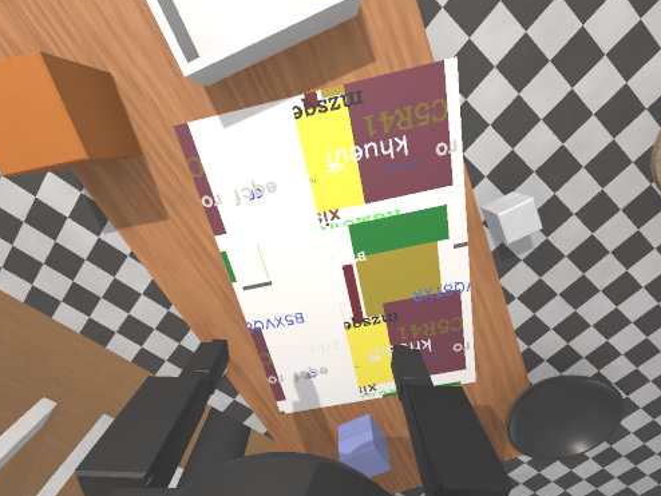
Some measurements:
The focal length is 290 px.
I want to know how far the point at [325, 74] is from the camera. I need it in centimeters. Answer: approximately 20.8 centimeters
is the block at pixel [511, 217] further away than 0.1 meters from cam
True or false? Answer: true
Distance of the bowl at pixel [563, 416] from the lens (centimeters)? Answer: approximately 31.7 centimeters
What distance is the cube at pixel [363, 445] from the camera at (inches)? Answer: approximately 11.4 inches
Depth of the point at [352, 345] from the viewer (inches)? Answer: approximately 11.4 inches
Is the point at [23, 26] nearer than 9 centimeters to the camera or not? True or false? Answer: false
